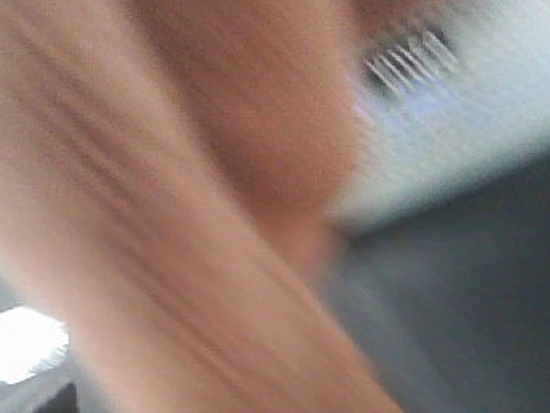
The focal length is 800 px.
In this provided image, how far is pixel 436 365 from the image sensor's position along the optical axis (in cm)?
41.3

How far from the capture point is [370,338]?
0.445 m

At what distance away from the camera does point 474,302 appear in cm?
43.6

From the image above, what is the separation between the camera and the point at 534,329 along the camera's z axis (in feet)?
1.336
